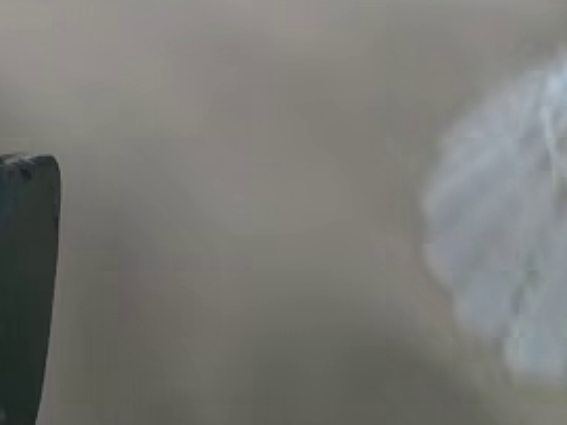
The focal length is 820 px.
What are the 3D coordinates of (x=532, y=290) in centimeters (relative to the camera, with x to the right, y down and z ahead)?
(4.4, 1.3, 14.6)

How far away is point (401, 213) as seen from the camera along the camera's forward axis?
15.6cm

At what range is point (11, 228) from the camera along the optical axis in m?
0.080

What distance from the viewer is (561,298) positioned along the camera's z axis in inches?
5.71

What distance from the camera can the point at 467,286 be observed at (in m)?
0.147

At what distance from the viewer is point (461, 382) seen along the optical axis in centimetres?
13.6

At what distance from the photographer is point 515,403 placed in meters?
0.133

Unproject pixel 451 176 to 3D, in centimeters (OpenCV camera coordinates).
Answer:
(3.3, -0.7, 16.0)

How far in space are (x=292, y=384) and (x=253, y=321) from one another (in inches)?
0.51

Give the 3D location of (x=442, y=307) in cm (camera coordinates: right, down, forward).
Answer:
(2.8, 1.6, 14.5)

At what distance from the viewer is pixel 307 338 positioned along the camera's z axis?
0.140 metres

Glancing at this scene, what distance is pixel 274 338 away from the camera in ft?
0.458

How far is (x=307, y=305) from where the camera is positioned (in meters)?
0.144
